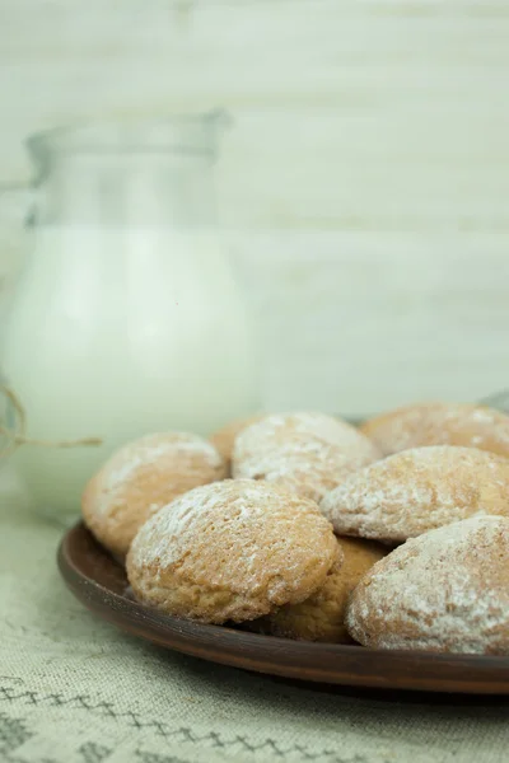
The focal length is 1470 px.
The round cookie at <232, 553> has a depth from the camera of 47.5 centimeters.
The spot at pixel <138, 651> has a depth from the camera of 50.9 centimeters.
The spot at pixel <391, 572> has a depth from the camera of 46.4 centimeters.
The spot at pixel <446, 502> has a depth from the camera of 49.8 centimeters.
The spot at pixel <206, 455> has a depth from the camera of 58.9 centimeters.
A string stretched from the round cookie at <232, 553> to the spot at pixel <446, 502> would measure 7.7 centimeters.
